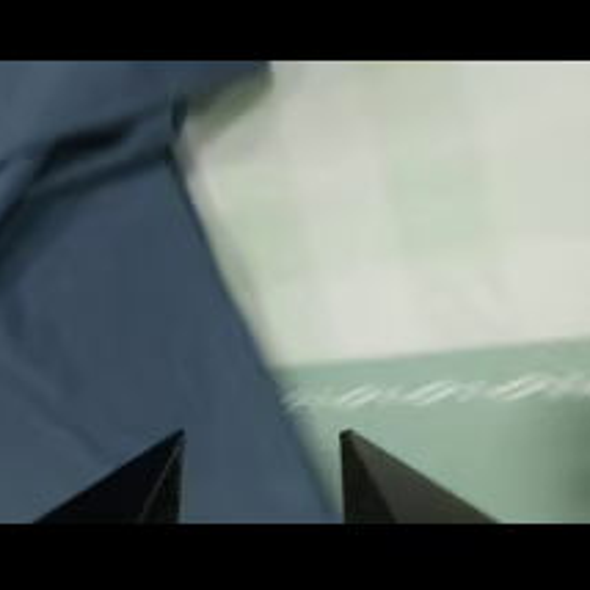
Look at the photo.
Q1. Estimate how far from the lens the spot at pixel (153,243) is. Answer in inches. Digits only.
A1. 12.9

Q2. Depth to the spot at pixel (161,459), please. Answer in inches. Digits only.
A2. 6.5

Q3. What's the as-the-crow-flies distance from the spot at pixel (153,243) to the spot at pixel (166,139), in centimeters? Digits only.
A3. 5.4

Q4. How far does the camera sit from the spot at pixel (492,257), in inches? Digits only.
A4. 10.1

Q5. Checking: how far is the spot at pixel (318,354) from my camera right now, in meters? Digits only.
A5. 0.305

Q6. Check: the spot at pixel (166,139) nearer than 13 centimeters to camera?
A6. No.

